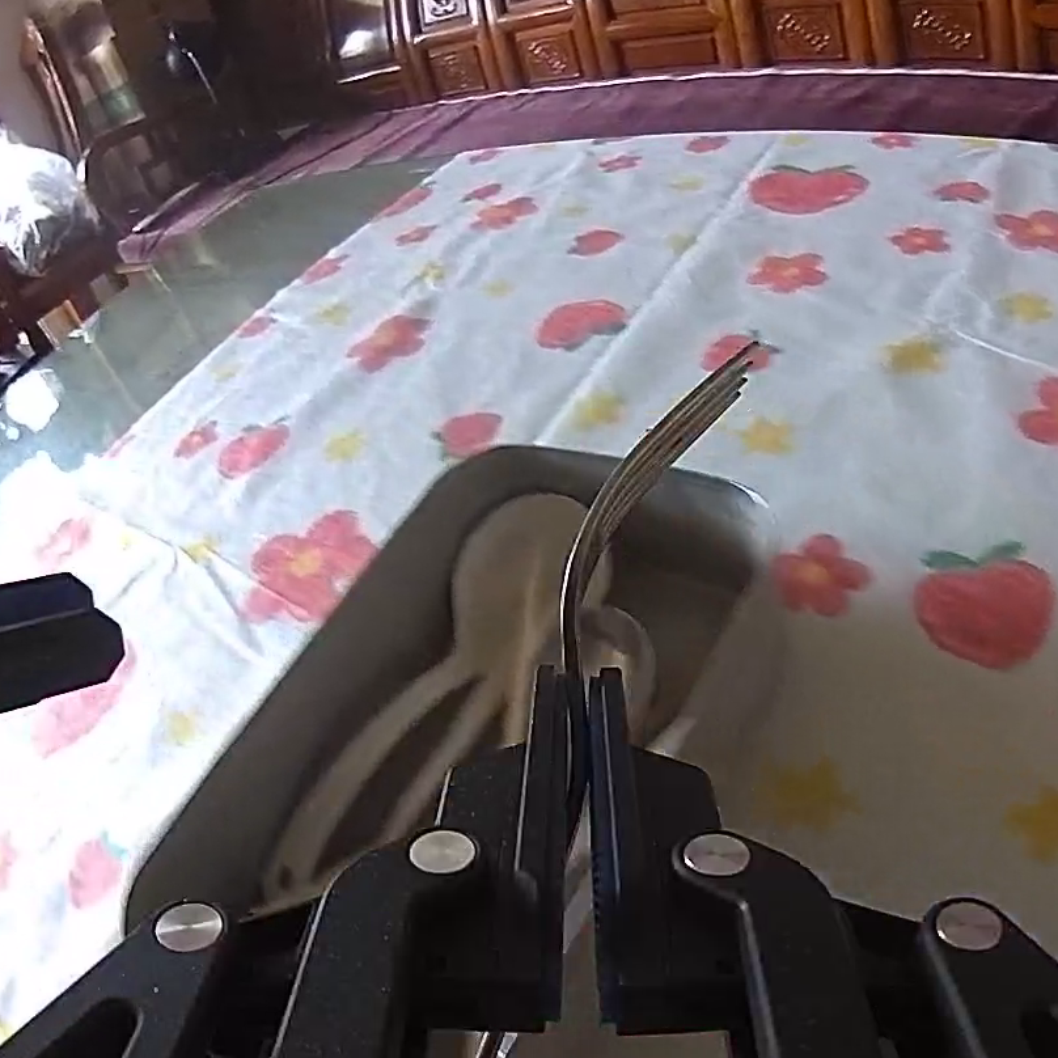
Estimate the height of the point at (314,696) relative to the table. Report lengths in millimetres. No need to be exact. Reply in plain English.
It's 39 millimetres up.

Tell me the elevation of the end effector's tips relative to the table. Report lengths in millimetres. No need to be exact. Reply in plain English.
The drop is 108 millimetres.

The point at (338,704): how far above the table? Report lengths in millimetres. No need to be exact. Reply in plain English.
Its height is 28 millimetres.

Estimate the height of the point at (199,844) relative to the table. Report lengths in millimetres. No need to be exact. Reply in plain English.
It's 40 millimetres up.

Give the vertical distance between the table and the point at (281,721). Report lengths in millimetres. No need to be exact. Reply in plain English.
It's 44 millimetres up.

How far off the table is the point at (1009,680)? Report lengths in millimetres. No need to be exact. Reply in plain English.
Its height is 0 millimetres.

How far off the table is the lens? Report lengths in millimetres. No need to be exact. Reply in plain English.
The camera is at 219 millimetres.

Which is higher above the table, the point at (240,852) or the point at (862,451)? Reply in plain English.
The point at (240,852) is higher.

